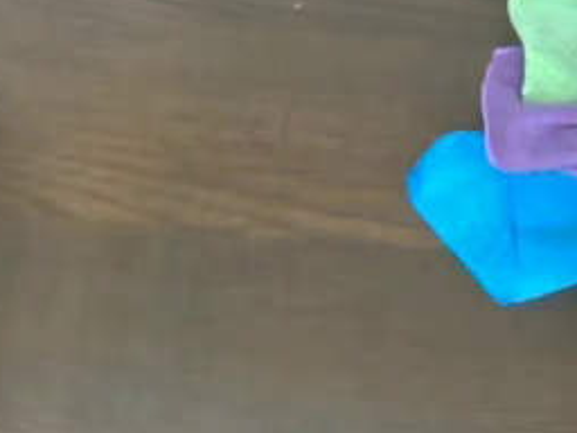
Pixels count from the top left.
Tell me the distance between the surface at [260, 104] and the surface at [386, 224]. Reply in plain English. Roughly 14.3cm in a straight line.
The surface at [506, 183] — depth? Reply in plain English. I'd estimate 51.2cm.
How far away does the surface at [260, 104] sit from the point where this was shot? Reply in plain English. Roughly 58.2cm from the viewpoint.
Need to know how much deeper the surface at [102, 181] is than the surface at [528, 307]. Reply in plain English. The gap is 7.4cm.
